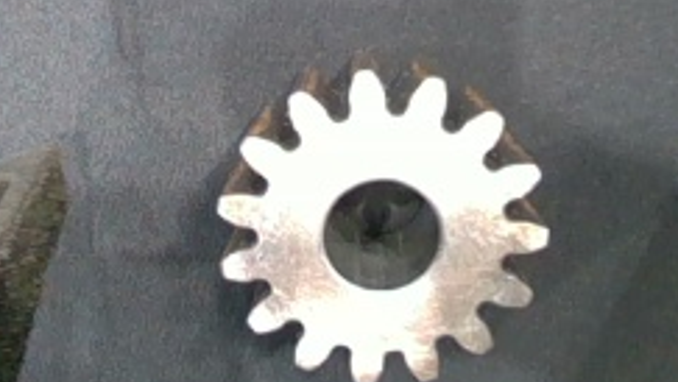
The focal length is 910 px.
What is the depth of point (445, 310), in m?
0.118
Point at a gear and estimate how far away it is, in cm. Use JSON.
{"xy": [375, 146], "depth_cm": 11.2}
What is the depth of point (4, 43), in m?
0.132
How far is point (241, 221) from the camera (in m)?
0.115
